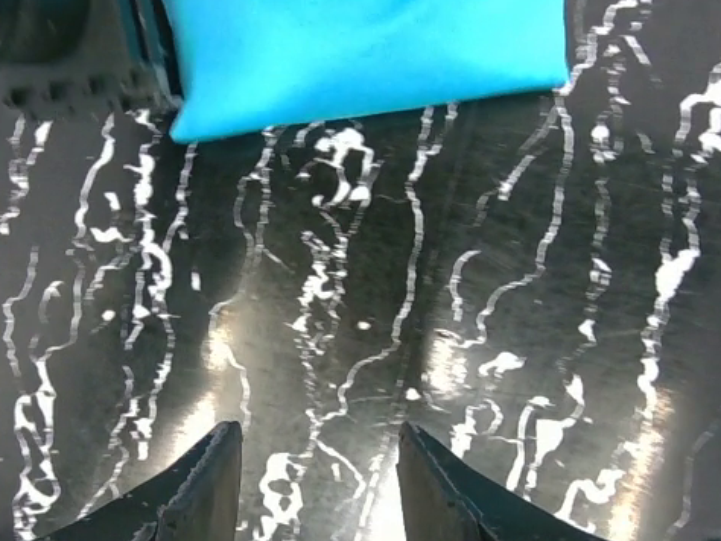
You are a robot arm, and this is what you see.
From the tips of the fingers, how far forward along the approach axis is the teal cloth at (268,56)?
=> The teal cloth at (268,56): 9.2 in.
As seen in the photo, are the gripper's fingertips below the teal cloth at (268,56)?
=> Yes.
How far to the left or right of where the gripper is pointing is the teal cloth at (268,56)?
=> Probably 1.0 in to the left.
